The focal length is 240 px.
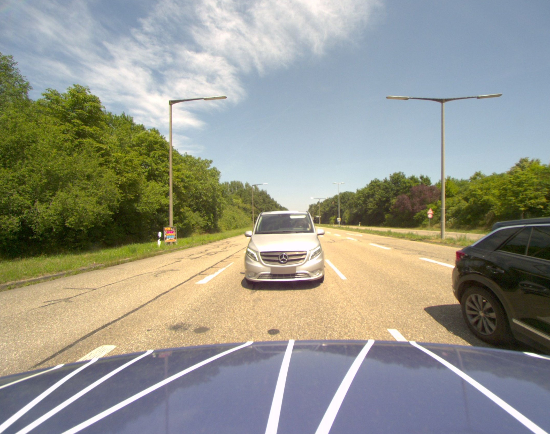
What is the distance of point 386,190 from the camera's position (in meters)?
55.6

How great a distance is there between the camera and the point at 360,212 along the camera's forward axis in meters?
71.5

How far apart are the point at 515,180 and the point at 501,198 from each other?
634 centimetres

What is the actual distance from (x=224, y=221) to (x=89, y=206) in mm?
34275

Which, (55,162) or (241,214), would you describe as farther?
(241,214)

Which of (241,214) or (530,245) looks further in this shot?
(241,214)

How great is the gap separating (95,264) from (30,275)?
6.15 feet

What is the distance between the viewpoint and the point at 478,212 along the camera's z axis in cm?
2960

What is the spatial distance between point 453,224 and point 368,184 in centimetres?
3744

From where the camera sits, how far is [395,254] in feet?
34.4

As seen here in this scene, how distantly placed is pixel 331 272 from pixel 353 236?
1692cm

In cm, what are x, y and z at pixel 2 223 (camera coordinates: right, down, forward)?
(-959, 27, 912)

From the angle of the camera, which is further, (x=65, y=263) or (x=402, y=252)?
(x=402, y=252)

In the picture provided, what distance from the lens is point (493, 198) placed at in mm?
26982

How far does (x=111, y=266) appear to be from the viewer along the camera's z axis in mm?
8900

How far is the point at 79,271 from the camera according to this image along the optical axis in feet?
26.8

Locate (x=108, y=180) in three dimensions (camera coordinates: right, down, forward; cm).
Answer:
(-835, -185, 1265)

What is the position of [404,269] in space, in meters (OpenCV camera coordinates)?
(4.20, 1.70, 7.20)

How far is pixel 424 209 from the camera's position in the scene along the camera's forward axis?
1631 inches

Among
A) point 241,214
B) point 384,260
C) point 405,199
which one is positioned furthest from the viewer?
point 241,214

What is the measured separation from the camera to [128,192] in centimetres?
1572

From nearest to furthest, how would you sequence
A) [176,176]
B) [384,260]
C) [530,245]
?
[530,245] → [384,260] → [176,176]

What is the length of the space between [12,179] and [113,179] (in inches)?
156
